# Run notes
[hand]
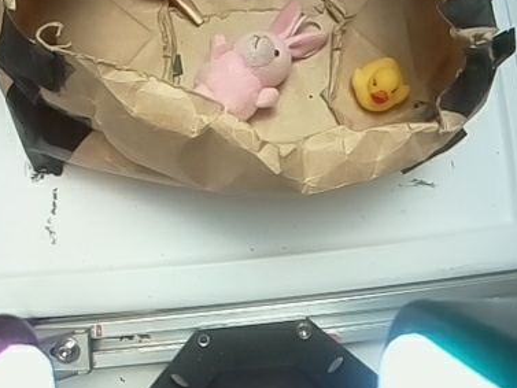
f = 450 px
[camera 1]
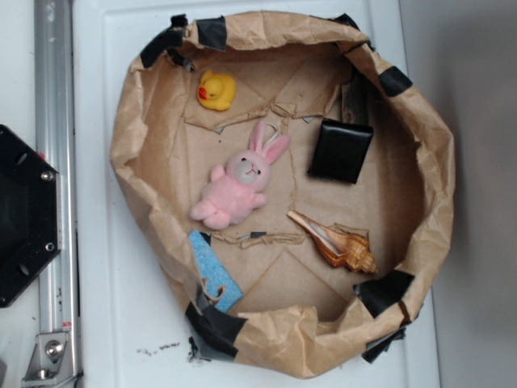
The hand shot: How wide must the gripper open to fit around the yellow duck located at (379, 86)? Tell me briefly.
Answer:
Just about 3.0 cm.
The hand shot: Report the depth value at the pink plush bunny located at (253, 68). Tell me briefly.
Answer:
That's 27.1 cm.
